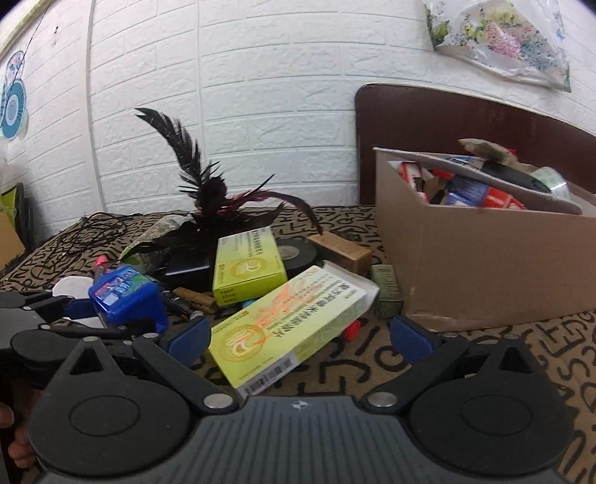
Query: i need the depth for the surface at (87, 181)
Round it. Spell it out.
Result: fifty-three centimetres
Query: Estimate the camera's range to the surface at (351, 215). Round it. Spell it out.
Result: forty-four centimetres
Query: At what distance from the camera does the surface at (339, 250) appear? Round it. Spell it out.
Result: twenty-nine centimetres
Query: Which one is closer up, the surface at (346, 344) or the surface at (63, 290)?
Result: the surface at (346, 344)
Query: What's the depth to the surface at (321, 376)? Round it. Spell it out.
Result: seventeen centimetres
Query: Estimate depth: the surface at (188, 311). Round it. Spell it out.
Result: twenty-two centimetres
